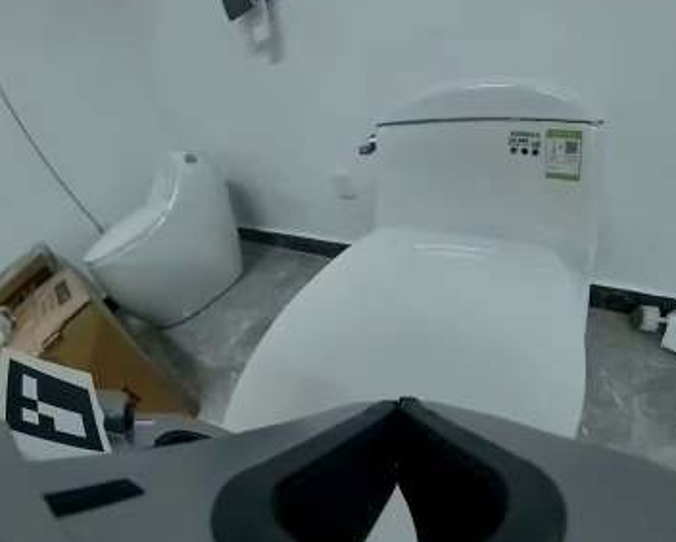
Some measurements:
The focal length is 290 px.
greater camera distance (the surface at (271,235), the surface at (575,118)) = the surface at (271,235)
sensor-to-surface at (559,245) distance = 13.7 inches
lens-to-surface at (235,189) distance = 56.5 inches
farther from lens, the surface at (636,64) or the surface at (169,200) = the surface at (169,200)
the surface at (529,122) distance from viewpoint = 12.4 inches
